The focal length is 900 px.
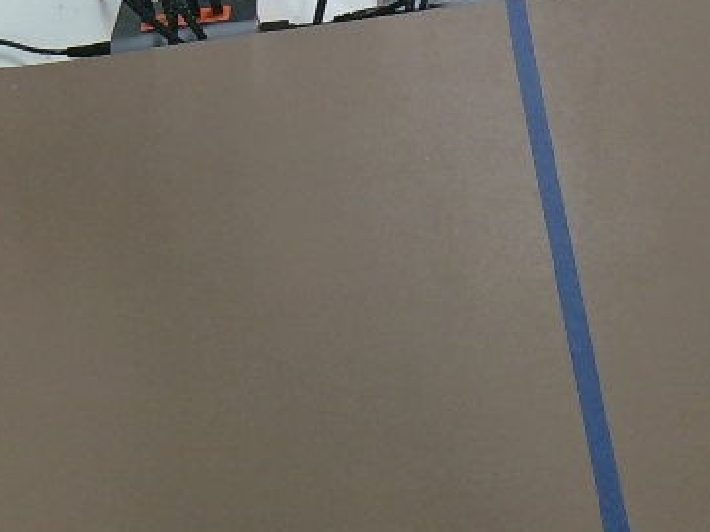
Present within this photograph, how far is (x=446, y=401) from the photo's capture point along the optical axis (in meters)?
0.39

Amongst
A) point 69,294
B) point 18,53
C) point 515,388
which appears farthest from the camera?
point 18,53

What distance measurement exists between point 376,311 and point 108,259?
131mm

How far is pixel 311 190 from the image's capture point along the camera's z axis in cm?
43.6

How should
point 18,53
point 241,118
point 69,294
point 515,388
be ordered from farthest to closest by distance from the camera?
point 18,53, point 241,118, point 69,294, point 515,388

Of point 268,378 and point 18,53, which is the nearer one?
point 268,378

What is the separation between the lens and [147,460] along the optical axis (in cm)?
39.3

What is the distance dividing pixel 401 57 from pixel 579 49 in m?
0.09

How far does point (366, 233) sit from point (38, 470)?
18.1 centimetres

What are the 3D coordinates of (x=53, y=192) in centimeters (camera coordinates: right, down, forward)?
(-15.0, -3.6, 44.6)

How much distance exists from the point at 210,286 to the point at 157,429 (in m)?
0.07

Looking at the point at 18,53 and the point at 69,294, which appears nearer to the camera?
the point at 69,294

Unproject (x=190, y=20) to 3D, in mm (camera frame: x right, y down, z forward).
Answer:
(-96, -143, 522)

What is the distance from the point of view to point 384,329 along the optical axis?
407 millimetres

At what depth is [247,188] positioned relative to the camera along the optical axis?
0.44m

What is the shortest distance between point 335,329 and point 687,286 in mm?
158

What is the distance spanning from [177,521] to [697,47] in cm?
33.4

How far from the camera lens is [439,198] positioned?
1.408ft

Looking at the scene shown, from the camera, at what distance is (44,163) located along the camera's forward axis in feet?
1.49

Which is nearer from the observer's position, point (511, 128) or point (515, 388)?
point (515, 388)

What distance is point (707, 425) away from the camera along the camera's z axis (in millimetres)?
381

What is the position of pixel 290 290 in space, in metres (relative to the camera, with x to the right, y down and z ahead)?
(-0.030, 0.011, 0.417)

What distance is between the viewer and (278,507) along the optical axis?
38.2cm
